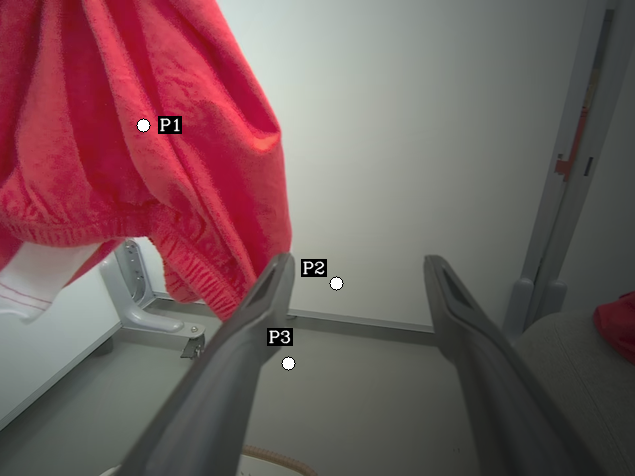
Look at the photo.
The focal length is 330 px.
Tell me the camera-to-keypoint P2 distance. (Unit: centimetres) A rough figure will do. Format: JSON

{"result_cm": 79}

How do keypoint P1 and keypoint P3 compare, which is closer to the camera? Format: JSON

{"result": "keypoint P1"}

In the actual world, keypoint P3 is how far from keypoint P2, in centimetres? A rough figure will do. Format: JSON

{"result_cm": 22}

